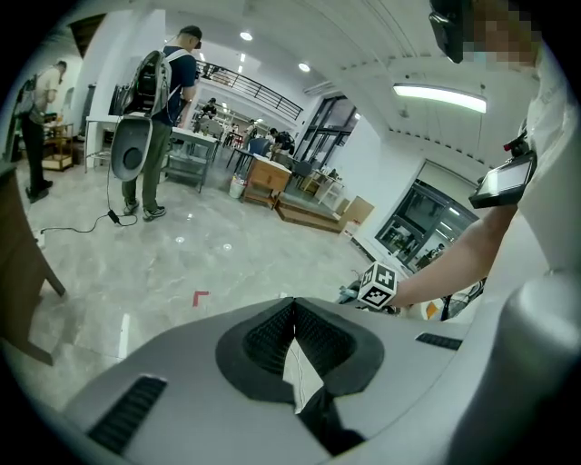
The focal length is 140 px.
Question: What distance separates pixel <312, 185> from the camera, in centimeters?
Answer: 415.1 centimeters

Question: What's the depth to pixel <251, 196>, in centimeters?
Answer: 222.6 centimeters

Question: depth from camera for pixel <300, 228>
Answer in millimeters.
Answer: 2393 millimeters

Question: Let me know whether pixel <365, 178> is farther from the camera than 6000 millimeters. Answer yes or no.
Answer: No

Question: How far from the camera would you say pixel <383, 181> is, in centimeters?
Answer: 280.4 centimeters

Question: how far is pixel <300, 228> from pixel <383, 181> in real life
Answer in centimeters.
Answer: 233.4 centimeters

